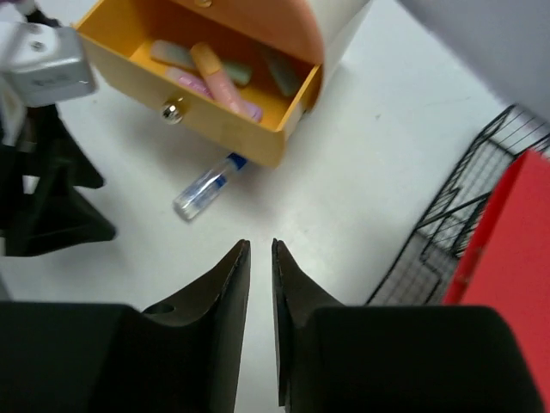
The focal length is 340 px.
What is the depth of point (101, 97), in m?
0.484
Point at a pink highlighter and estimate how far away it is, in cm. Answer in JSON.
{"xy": [253, 109], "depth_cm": 35.1}
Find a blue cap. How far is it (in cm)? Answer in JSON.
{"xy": [237, 163], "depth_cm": 43.9}
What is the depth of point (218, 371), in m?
0.071
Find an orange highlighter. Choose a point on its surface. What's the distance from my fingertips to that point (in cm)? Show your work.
Where the fingertips would meet: pixel (260, 249), depth: about 14.9 cm
Orange highlighter: pixel (207, 60), depth: about 34.6 cm
Forward = object depth - fingertip depth = 34.6 - 14.9 = 19.7 cm
Right of the fingertips: about -6.4 cm
Down from the fingertips: about -17.3 cm
Straight-line distance = sqrt(forward^2 + right^2 + down^2) = sqrt(19.7^2 + (-6.4)^2 + (-17.3)^2) = 27.0 cm
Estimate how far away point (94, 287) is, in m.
0.409
